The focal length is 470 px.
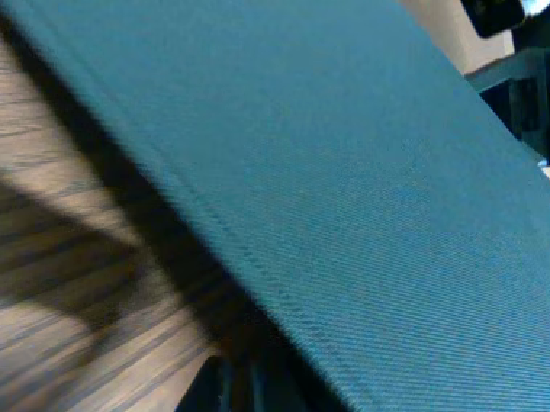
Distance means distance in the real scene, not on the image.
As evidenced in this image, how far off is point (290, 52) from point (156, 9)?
0.043m

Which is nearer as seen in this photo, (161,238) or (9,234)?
(9,234)

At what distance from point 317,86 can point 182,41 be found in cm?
4.3

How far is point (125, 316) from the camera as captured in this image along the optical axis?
110 millimetres

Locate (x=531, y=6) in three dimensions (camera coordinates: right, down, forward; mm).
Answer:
(147, -114, 279)

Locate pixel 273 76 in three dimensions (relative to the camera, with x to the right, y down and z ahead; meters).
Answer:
(-0.001, -0.035, 0.126)

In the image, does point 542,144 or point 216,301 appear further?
point 542,144

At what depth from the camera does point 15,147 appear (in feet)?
0.300

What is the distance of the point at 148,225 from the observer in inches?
4.69

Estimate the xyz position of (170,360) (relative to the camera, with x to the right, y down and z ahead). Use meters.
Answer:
(-0.028, 0.041, 0.121)

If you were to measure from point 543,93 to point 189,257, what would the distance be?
0.769 feet

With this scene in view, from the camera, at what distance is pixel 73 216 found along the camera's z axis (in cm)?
10.1

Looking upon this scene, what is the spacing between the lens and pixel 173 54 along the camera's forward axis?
10.7 centimetres

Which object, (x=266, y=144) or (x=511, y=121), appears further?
(x=511, y=121)

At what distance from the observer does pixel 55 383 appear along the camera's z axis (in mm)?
94

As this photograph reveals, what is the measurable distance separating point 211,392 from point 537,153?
0.258 m

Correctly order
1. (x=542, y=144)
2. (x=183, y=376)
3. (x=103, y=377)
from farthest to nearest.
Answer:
(x=542, y=144)
(x=183, y=376)
(x=103, y=377)

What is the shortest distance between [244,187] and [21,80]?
51mm

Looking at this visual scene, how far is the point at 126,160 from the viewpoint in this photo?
11.5 cm

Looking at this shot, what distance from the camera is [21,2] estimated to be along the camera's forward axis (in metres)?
0.087

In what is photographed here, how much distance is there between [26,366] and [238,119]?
0.223 ft

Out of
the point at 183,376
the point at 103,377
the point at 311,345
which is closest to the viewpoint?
the point at 311,345

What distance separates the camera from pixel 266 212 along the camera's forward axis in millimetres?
95
